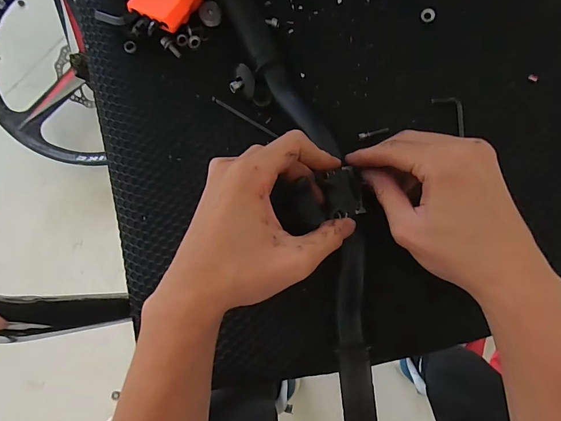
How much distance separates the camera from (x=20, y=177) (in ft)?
2.72

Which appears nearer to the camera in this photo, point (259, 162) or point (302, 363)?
point (259, 162)

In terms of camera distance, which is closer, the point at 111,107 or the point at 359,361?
the point at 359,361

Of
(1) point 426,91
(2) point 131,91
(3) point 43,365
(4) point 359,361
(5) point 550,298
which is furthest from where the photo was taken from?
(3) point 43,365

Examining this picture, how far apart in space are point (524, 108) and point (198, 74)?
0.28m

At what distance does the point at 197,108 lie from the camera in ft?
1.04

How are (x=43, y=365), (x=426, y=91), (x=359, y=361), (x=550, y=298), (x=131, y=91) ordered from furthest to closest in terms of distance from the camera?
(x=43, y=365), (x=131, y=91), (x=426, y=91), (x=359, y=361), (x=550, y=298)

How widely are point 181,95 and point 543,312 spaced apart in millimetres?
318

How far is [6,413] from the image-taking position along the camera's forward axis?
81.0 cm

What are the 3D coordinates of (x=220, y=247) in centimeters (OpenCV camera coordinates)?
(-3.4, 2.2, 20.2)

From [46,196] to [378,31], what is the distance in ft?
2.72

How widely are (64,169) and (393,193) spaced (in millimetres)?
856

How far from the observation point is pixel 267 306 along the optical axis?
29.3 centimetres

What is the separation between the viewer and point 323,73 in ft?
1.02

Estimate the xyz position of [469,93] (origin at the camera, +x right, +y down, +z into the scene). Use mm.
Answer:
(161, -99, 289)

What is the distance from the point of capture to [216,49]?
1.054 feet

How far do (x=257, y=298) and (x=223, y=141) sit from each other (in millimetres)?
159

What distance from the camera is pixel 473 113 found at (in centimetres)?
28.6

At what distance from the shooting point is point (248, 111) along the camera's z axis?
31.2cm

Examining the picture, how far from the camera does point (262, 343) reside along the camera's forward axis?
0.29m

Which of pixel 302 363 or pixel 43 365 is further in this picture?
pixel 43 365

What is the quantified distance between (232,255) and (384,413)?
2.393 ft

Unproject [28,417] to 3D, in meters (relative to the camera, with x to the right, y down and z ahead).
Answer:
(-0.578, 0.477, 0.817)
